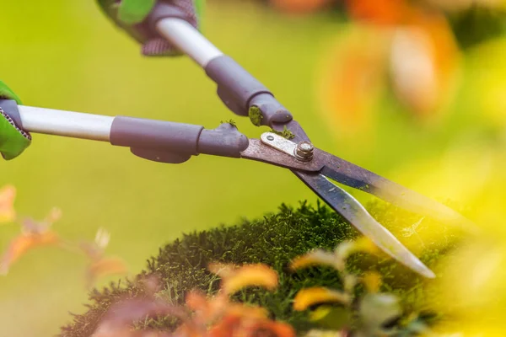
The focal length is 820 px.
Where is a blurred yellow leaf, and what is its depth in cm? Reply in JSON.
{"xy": [244, 276], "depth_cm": 78.0}
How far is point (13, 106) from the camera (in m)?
0.883
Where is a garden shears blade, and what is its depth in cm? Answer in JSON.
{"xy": [353, 178], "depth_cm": 81.9}
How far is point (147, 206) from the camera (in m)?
1.225
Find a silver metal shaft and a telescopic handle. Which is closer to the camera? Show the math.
Silver metal shaft: at (66, 123), depth ≈ 85.9 cm
Telescopic handle: at (222, 72), depth ≈ 96.2 cm
Comparison: 85.9 < 96.2
Closer to the camera: silver metal shaft
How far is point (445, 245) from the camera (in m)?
0.815
